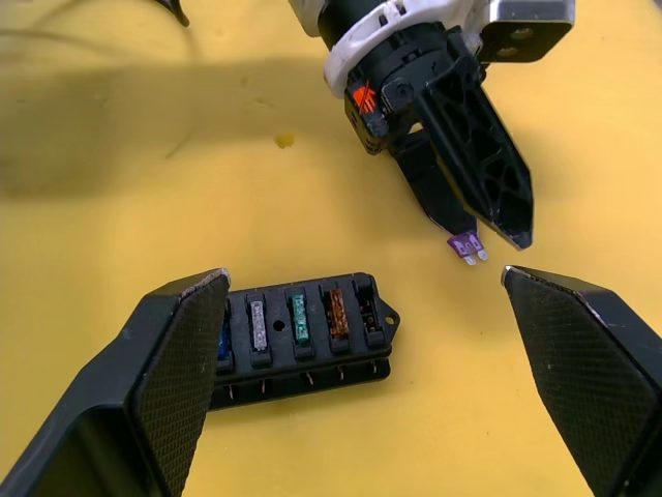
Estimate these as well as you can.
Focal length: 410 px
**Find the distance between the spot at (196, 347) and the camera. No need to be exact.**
approx. 81 mm

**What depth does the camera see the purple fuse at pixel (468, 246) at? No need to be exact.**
approx. 217 mm

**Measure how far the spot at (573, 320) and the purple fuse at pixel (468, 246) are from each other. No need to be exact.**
approx. 145 mm

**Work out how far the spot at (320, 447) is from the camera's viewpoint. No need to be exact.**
approx. 171 mm

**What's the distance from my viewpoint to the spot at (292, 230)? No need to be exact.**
approx. 215 mm

